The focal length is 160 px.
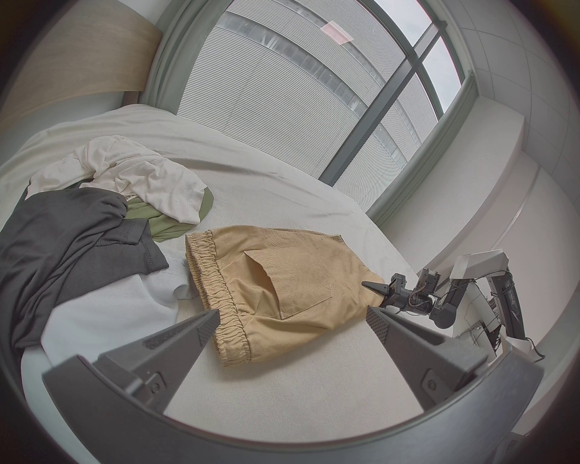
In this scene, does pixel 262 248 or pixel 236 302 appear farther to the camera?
pixel 262 248

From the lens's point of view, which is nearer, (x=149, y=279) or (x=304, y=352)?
(x=149, y=279)

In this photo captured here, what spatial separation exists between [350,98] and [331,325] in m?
1.562

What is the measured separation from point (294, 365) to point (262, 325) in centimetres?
8.2

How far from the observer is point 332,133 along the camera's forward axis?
1200 millimetres

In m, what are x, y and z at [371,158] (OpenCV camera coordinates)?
(0.793, -0.726, 1.337)

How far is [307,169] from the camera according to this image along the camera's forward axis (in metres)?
1.364

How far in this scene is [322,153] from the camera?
1.310 m

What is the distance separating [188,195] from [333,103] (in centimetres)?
135.5

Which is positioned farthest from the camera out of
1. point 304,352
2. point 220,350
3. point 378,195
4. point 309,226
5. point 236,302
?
point 378,195

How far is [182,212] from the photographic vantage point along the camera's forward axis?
0.226 metres

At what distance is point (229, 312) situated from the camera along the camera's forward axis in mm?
143

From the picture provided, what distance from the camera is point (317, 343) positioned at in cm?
20.8

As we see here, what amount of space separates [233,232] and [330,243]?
0.293m

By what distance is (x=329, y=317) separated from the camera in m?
0.208

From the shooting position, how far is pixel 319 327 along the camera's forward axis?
0.194 meters

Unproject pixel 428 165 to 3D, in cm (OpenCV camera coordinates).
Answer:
(165.9, -80.4, 140.2)

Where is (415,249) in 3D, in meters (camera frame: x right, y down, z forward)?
(1.505, 0.207, 1.560)

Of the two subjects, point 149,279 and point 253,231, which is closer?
point 149,279

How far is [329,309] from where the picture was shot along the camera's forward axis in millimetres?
219

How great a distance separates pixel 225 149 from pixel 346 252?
64.5 cm

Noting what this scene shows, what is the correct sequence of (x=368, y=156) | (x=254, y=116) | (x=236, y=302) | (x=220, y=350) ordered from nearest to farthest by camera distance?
1. (x=220, y=350)
2. (x=236, y=302)
3. (x=254, y=116)
4. (x=368, y=156)

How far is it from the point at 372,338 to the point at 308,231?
307 millimetres
